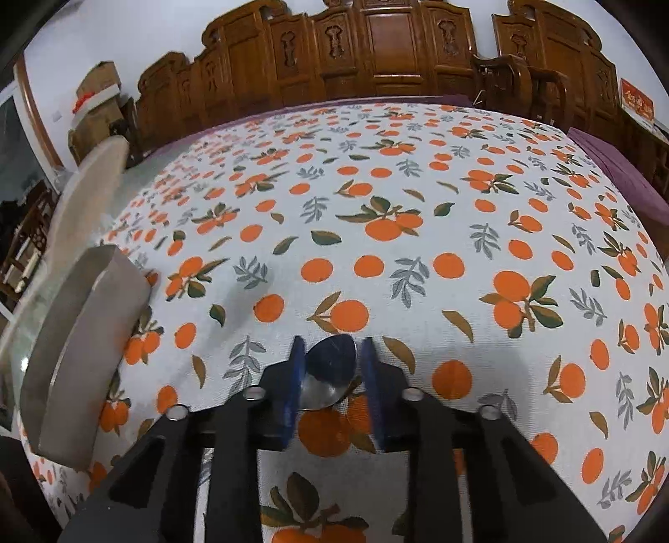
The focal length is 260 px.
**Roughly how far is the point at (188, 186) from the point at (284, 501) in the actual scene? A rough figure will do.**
40 centimeters

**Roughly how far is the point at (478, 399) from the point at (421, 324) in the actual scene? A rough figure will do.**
5 centimeters

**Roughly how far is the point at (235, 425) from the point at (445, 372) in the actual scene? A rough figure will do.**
10 centimeters

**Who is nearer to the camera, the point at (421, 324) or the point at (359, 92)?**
the point at (421, 324)

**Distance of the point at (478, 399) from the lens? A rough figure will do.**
10 centimeters

